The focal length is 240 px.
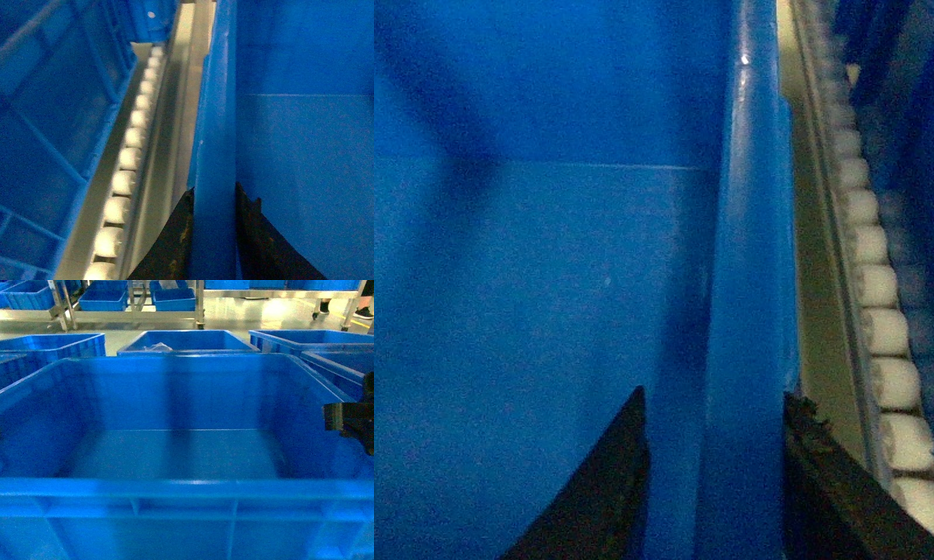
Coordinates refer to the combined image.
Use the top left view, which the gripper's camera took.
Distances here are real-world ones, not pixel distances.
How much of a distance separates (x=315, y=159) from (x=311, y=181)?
0.101 feet

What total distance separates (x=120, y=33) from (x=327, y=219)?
1.186 ft

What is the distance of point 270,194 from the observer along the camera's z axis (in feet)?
0.772

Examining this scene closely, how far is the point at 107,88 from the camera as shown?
1.094 ft

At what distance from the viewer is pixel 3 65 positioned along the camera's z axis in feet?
0.526

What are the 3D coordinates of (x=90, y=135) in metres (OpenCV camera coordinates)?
(-0.129, -0.013, 0.295)

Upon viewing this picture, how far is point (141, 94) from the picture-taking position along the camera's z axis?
0.398m

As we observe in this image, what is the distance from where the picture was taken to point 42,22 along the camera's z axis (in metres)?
0.198

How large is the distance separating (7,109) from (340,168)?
1.023 ft

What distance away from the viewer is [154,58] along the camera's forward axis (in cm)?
46.1

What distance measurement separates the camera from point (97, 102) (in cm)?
31.3

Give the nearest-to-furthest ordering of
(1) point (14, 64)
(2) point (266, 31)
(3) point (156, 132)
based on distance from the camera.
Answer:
1. (1) point (14, 64)
2. (2) point (266, 31)
3. (3) point (156, 132)

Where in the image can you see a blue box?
(53, 117)

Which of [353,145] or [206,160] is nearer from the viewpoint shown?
[206,160]

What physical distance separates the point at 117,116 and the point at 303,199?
0.909 ft

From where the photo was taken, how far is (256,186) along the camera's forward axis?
240 millimetres

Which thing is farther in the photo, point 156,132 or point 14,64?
point 156,132

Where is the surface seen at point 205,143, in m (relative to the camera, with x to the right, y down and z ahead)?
(0.005, -0.001, 0.101)
